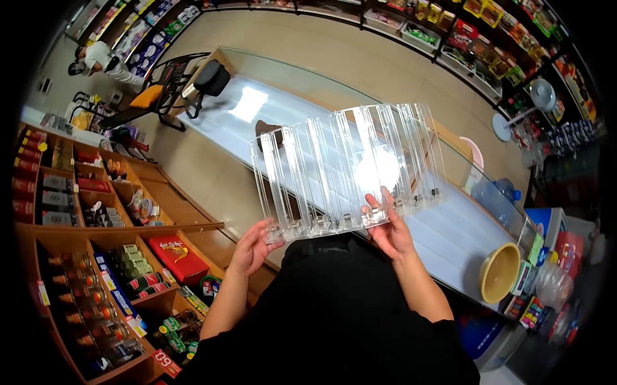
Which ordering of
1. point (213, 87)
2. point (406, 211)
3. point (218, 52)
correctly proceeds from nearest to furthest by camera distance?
point (406, 211)
point (213, 87)
point (218, 52)

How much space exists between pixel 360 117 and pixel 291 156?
7.52 inches

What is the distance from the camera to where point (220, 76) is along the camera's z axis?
67.0cm

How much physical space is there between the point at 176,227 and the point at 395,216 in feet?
4.251

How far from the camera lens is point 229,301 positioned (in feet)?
1.314

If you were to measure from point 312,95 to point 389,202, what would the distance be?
70.3cm

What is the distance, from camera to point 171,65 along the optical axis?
4.554 feet

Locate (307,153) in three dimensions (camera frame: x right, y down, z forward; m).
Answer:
(-0.015, -0.085, 0.467)

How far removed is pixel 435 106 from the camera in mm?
1591

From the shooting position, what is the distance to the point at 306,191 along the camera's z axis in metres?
0.474

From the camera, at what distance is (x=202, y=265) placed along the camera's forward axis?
960 millimetres

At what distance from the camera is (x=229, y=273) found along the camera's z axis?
428mm

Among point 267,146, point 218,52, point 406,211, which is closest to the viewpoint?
point 406,211

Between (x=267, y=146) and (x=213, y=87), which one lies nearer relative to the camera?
(x=267, y=146)

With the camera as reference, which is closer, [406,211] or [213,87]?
[406,211]

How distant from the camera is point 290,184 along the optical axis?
1.573ft

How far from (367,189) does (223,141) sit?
2.155ft

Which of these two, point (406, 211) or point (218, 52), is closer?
point (406, 211)

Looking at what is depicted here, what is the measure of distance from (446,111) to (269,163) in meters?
1.962

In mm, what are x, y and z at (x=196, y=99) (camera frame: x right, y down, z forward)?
(-537, -414, 722)

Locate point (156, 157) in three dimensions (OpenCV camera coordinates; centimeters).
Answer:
(-199.7, -40.0, 188.7)

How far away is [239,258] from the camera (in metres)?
0.435

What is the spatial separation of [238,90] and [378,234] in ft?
3.300
